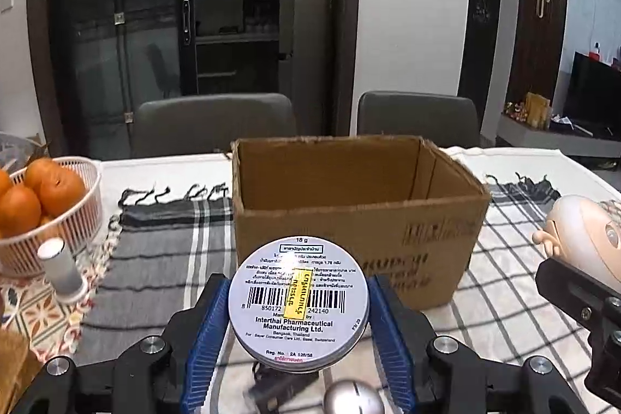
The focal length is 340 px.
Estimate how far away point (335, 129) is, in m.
1.623
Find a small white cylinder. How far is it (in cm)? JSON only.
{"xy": [54, 255], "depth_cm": 30.3}
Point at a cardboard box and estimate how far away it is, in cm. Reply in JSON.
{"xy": [406, 208], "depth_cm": 25.1}
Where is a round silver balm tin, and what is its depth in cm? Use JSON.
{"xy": [300, 294], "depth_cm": 11.0}
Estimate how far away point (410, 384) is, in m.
0.067
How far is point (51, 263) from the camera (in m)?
0.302
